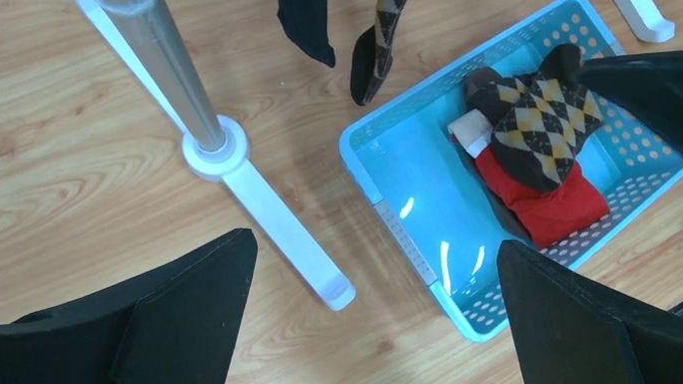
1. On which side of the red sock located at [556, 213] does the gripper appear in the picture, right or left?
Left.
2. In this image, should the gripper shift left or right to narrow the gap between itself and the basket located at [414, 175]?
Right.
